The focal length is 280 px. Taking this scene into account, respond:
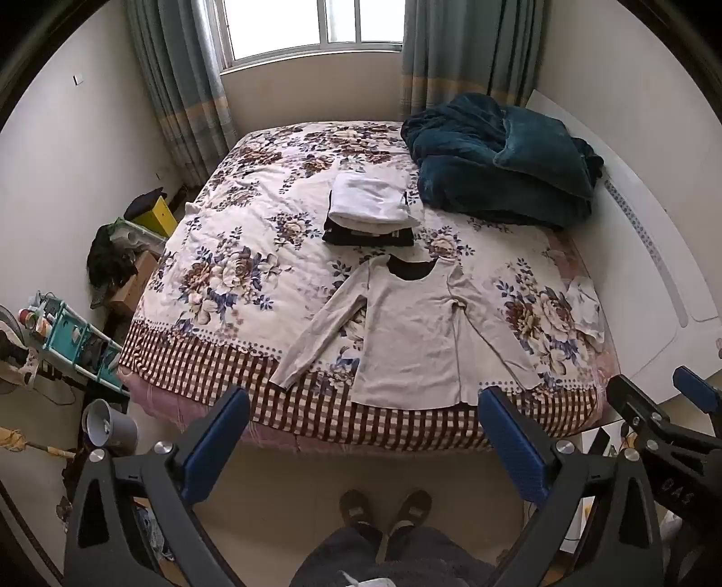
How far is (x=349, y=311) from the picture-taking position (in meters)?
0.74

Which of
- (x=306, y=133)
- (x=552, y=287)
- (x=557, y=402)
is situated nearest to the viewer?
(x=557, y=402)

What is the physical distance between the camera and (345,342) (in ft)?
2.31

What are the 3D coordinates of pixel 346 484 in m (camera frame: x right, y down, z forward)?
(-0.066, 0.779, 1.031)

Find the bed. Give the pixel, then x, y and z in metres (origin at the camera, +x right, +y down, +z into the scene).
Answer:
(253,252), at (-0.362, -0.178, 0.863)

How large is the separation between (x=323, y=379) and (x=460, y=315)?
40.8 centimetres

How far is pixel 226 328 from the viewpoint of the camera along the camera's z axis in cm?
72.2

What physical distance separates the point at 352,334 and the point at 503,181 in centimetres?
72.1

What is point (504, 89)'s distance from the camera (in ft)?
3.77

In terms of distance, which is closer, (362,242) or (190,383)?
(190,383)

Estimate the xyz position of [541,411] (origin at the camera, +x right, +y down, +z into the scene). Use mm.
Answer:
(485, 285, 593)

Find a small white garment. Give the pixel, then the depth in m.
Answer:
(586, 307), 0.734 m

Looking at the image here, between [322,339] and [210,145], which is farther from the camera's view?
[210,145]

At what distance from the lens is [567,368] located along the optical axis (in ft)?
2.13

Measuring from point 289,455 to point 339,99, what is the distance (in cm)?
211.7

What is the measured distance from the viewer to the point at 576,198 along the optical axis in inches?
27.51

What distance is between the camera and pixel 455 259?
84.0cm

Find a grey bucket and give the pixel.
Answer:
(108, 425)

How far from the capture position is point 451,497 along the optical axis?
97.6 cm

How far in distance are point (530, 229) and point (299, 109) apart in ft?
5.53

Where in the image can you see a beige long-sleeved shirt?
(410, 334)
